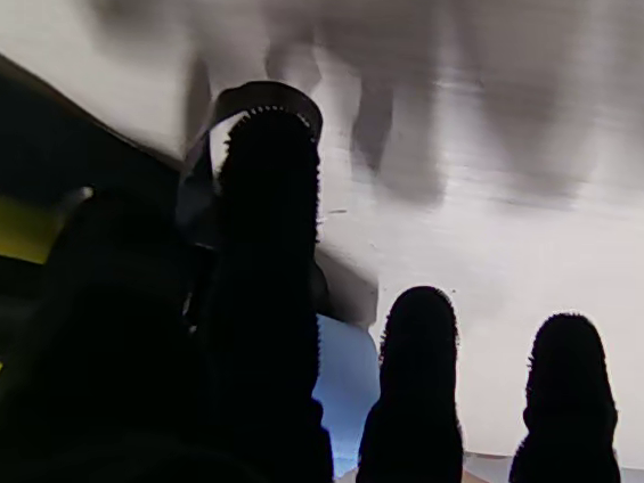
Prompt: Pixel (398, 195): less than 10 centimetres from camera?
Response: no

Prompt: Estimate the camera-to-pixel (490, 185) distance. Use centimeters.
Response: 16.5

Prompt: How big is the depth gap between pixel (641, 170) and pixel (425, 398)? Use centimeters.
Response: 2.1

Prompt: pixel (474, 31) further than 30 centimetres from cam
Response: no

